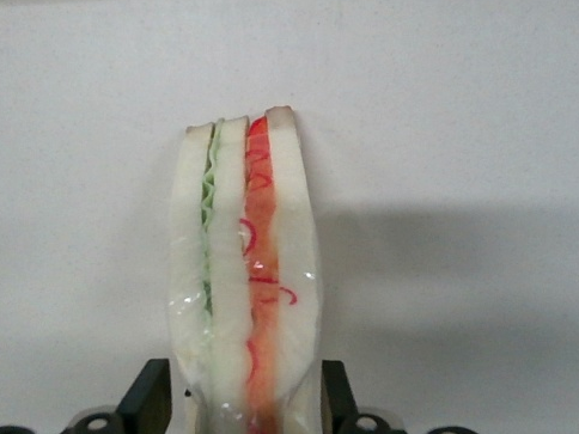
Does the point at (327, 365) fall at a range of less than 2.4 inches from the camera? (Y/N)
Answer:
N
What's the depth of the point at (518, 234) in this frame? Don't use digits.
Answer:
Eight inches
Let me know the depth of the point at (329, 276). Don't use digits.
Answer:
Eight inches
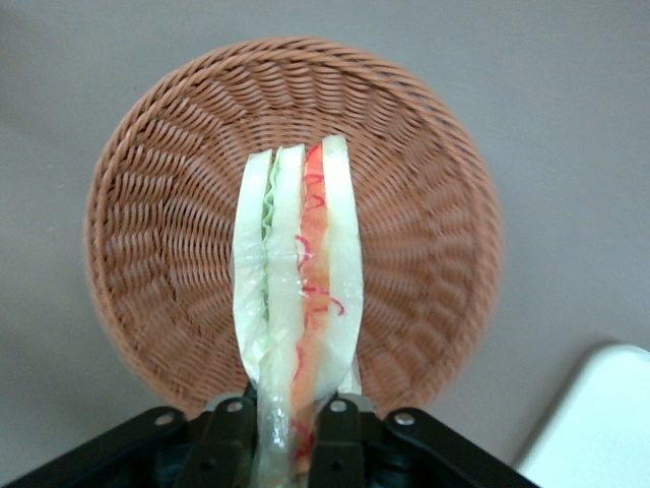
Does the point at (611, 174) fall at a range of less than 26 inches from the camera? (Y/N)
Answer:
Y
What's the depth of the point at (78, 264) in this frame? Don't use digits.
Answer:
Thirteen inches
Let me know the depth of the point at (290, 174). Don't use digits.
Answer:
Six inches
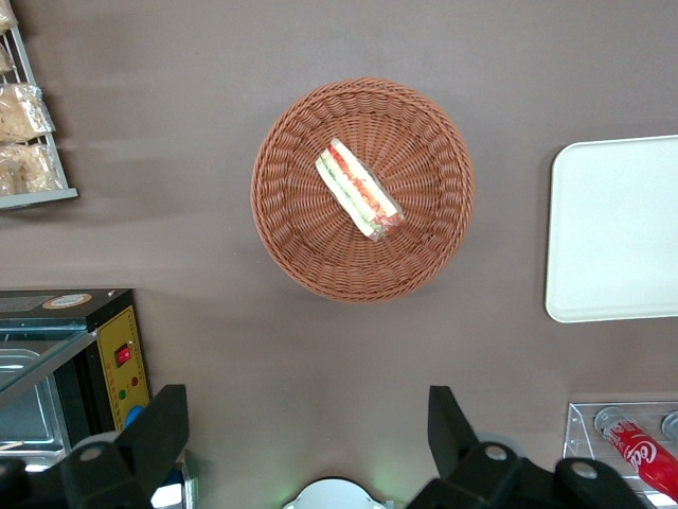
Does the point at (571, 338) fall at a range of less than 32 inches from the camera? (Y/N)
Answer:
Y
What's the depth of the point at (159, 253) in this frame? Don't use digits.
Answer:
Twenty-five inches
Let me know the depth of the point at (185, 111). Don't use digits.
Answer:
Twenty-three inches
